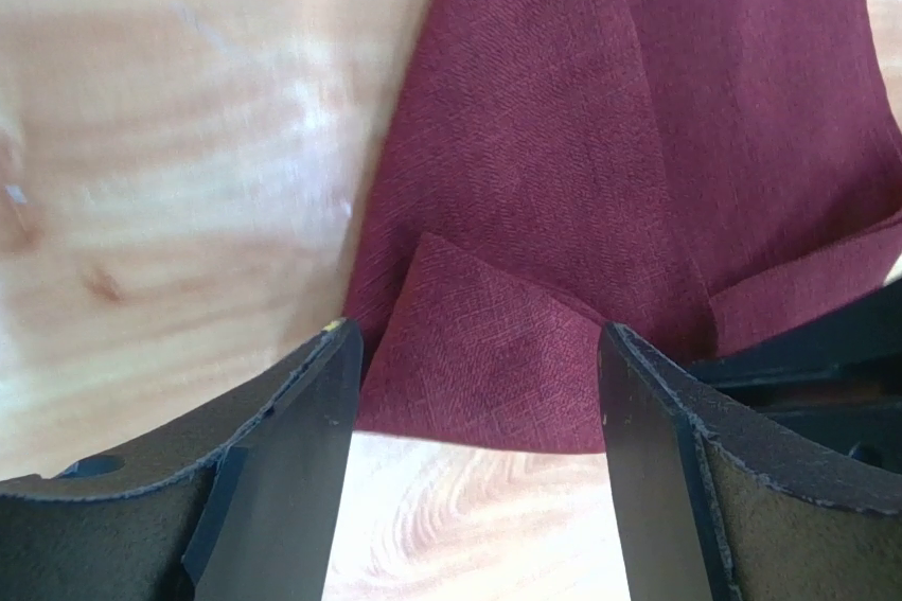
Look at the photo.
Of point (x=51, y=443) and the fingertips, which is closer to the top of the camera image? the fingertips
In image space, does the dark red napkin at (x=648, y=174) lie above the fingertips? yes
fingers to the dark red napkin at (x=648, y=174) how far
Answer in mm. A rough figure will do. 112
